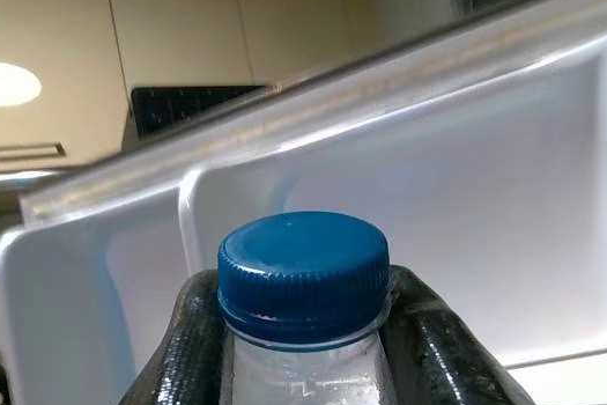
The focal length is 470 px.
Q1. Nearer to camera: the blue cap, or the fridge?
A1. the blue cap

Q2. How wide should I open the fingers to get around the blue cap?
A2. ~2.7 centimeters

